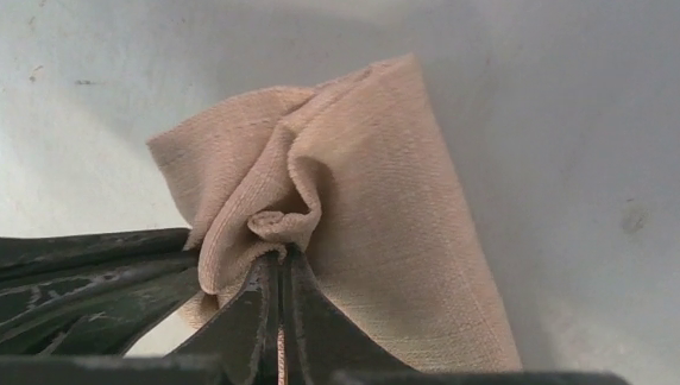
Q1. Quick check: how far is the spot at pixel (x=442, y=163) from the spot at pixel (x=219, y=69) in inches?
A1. 3.0

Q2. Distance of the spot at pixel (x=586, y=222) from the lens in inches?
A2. 4.8

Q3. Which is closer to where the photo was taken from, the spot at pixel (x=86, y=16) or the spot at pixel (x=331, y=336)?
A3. spot at pixel (x=331, y=336)

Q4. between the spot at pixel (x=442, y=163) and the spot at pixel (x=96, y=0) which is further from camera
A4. spot at pixel (x=96, y=0)

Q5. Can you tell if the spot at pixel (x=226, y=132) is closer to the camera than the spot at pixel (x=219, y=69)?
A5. Yep.

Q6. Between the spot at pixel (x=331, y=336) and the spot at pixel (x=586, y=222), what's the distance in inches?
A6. 2.8

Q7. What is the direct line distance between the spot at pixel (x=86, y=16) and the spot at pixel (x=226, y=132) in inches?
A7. 3.4

